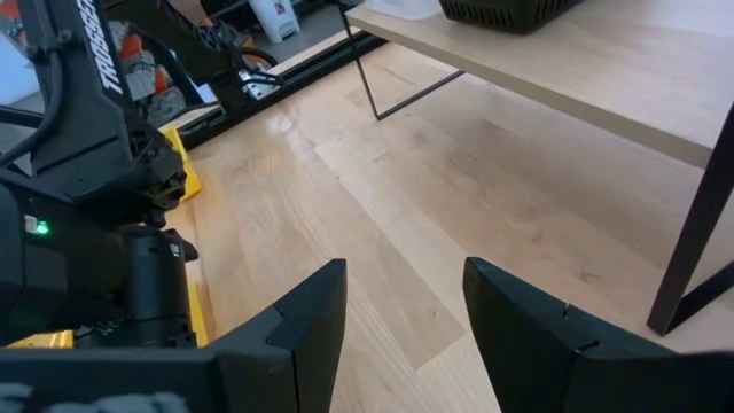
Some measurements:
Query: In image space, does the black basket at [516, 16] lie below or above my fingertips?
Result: above
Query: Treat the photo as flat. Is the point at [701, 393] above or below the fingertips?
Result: below
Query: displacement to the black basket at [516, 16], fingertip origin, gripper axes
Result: 9 cm to the right, 9 cm up, 18 cm forward
